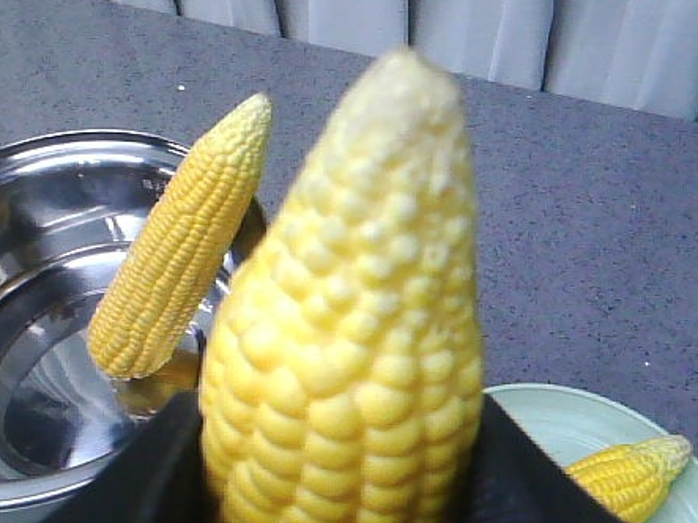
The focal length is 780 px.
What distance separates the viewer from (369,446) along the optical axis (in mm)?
93

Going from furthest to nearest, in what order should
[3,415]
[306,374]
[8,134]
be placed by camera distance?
[8,134], [3,415], [306,374]

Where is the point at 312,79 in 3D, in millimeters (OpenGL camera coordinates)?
(-34, 170, -723)

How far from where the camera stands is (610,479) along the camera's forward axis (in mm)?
414

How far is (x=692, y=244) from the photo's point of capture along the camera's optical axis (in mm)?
579

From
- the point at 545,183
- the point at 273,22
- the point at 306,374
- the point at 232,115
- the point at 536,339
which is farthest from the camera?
the point at 273,22

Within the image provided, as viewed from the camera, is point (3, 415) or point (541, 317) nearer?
point (3, 415)

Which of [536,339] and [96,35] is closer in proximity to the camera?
[536,339]

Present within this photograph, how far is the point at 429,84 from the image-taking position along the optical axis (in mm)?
91

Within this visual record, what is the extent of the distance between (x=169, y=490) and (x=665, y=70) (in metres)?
0.659

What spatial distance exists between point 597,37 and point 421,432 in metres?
0.649

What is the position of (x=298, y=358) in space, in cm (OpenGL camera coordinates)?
(-0.6, -1.2, -9.3)

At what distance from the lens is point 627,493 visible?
0.416 m

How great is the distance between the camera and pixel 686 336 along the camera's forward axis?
52.7 cm

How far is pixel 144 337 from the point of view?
1.385 ft

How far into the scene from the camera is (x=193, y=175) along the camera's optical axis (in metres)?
0.400

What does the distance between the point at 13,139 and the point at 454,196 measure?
2.188ft

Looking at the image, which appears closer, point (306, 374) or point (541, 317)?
point (306, 374)

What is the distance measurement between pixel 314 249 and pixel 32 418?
0.443 m

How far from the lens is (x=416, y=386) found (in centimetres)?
9.3

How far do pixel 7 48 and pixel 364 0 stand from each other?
0.357 m

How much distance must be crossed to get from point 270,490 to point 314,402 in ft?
0.046

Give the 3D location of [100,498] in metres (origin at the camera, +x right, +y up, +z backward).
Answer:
(-0.027, -0.026, -0.084)
